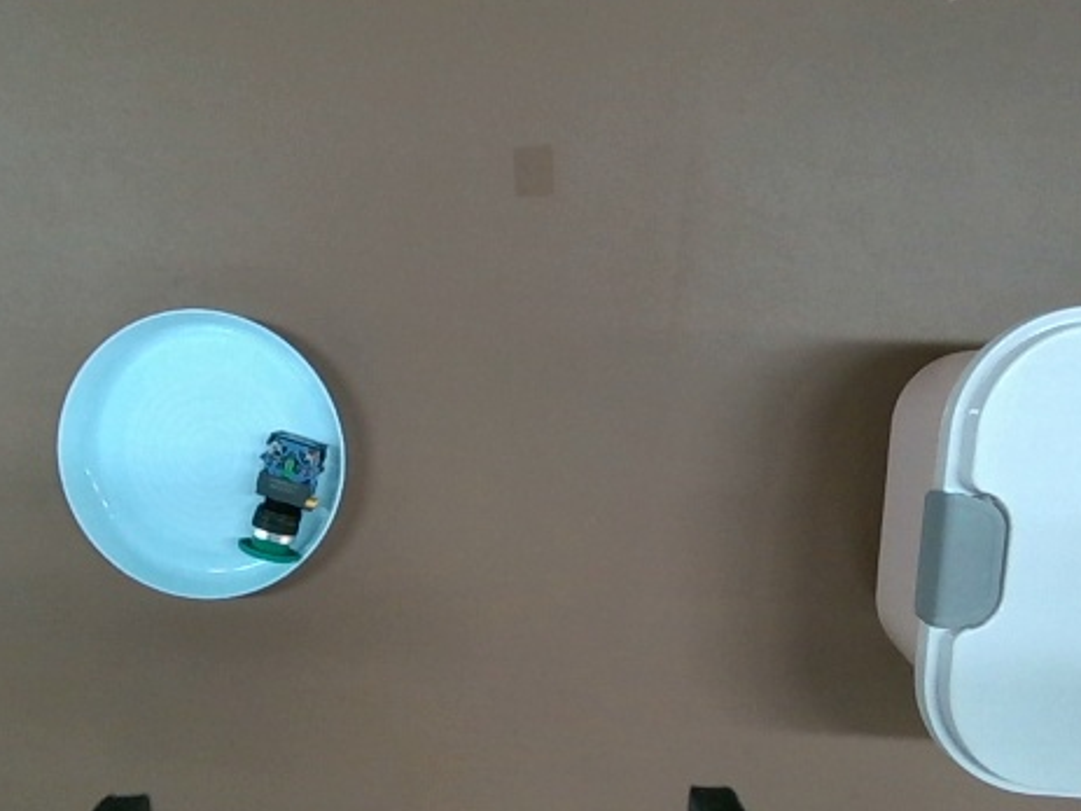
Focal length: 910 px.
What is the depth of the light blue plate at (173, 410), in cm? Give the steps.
Actual span ≈ 18.2 cm
Edges: (201, 312), (201, 597)
Span in pixels = 597 - 312 = 285 px
Distance from the camera = focal length * actual span / span in pixels = 910 * 18.2 / 285 = 58.1 cm
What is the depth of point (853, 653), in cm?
58.5
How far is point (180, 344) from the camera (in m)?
0.575
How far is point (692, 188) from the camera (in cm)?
55.0
